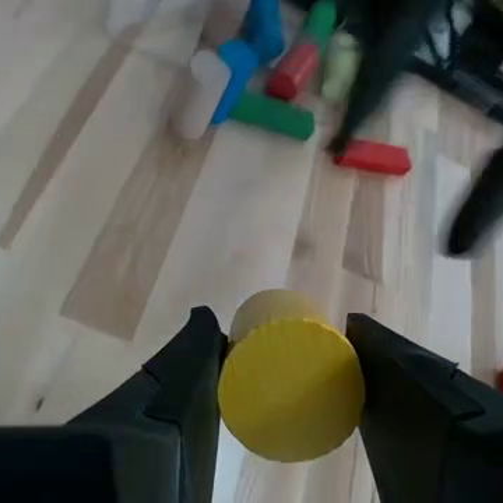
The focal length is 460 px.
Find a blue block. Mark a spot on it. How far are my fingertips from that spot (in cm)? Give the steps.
Where the fingertips would meet: pixel (287, 332), depth ~ 10.9 cm
Blue block: pixel (238, 55), depth ~ 32.5 cm
Ahead = object depth - fingertip depth = 32.5 - 10.9 = 21.6 cm
Right of the fingertips ~ -1.4 cm
Down from the fingertips ~ -16.2 cm
Total distance = sqrt(ahead**2 + right**2 + down**2) = sqrt(21.6**2 + (-1.4)**2 + (-16.2)**2) = 27.0 cm
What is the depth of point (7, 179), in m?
0.288
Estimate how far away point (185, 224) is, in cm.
32.4
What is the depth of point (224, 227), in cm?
33.6
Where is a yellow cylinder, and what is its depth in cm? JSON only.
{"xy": [289, 386], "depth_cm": 9.3}
